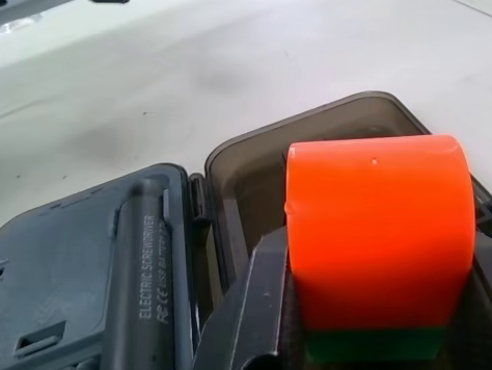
Along the camera's viewing axis, the block at pixel x=380, y=231 is 6.7 centimetres out.
From the image, the width of the block at pixel x=380, y=231 is estimated at 3.1 centimetres.
